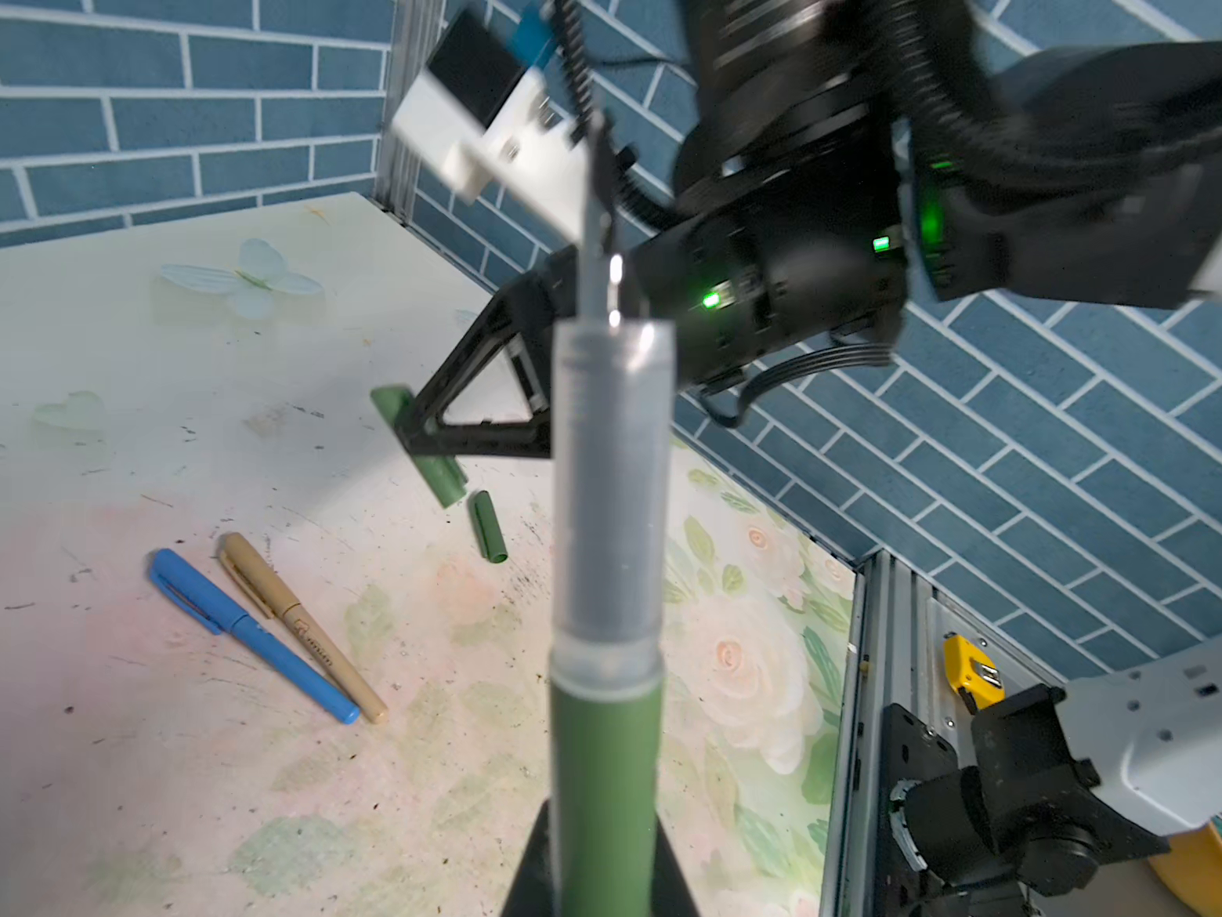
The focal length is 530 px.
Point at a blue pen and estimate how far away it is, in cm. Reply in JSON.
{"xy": [182, 582], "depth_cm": 28.1}
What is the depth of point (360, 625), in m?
0.317
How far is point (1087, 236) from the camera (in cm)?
13.3
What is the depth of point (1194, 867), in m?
0.465
